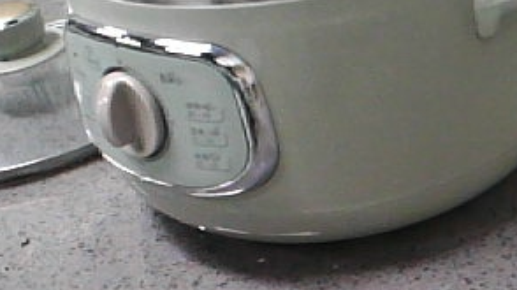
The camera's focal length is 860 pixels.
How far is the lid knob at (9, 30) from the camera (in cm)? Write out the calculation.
Actual size ≈ 4.1 cm
Edges: (0, 2), (18, 57)
Apparent size = √((18 - 0)² + (57 - 2)²) = 58 px
Distance = focal length · actual size / apparent size = 860 · 4.1 / 58 = 60.8 cm
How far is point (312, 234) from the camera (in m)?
0.384
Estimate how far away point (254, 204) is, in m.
0.373
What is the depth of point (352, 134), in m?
0.354
